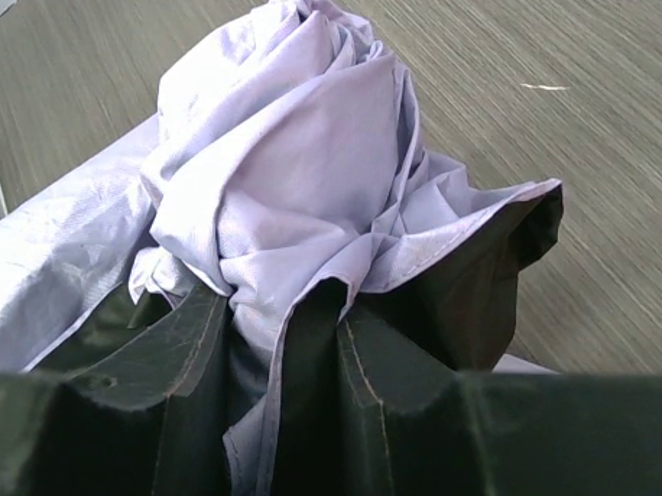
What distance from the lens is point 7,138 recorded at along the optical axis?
48.6 cm

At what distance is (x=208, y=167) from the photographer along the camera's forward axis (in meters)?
0.11

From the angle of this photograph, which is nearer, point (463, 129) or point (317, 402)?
point (317, 402)

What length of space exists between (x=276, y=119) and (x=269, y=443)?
0.06m

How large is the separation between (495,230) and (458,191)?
0.049ft

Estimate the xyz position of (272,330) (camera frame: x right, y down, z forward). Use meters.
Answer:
(-0.011, 0.015, 0.102)

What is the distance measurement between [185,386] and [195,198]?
45 mm

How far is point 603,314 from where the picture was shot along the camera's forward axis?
0.932 feet

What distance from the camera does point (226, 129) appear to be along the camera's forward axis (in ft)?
0.38

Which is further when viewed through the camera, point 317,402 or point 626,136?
point 626,136

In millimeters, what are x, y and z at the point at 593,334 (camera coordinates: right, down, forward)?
(126, 41, 283)

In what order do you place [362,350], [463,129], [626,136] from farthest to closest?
1. [463,129]
2. [626,136]
3. [362,350]

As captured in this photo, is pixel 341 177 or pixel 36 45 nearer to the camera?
pixel 341 177

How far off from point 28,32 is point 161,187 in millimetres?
512

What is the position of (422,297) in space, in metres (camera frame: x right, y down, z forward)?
(0.019, 0.010, 0.118)

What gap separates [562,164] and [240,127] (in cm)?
24.5

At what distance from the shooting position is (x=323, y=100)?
111 millimetres

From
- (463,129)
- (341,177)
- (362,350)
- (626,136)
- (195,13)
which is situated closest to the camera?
(362,350)

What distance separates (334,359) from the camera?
0.320 ft

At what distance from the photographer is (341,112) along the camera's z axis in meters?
0.11

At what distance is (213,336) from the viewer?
0.317 ft

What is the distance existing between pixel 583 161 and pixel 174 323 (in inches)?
10.53

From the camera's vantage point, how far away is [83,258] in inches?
5.86
